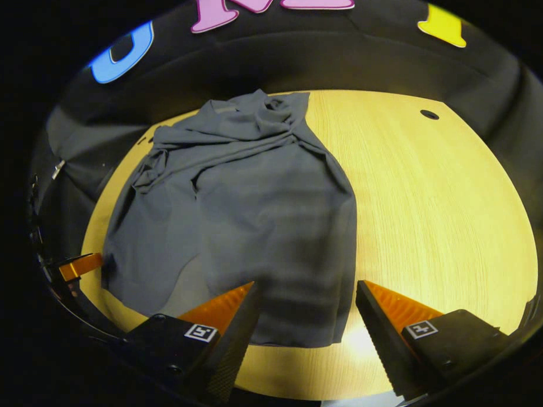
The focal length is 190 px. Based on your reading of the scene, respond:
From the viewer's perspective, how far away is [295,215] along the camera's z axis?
0.24 m

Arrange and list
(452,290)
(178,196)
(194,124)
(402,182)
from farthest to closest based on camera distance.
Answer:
(194,124) > (178,196) > (402,182) > (452,290)

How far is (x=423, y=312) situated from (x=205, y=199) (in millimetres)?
296

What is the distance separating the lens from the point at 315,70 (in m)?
0.38

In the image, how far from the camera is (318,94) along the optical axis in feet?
1.47

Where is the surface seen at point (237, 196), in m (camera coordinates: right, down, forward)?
(-0.050, -0.012, 0.279)

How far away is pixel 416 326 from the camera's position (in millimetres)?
52

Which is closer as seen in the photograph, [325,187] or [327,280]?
[327,280]

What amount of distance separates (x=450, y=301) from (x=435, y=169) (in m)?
0.25

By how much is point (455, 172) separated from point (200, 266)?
450 mm

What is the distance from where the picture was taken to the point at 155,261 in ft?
0.82

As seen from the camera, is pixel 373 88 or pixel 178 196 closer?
pixel 178 196

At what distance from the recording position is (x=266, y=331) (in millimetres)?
164

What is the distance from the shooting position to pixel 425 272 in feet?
0.52

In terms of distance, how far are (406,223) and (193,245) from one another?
293mm

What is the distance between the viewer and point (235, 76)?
419mm

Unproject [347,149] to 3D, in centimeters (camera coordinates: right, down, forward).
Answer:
(13.0, -10.9, 29.9)
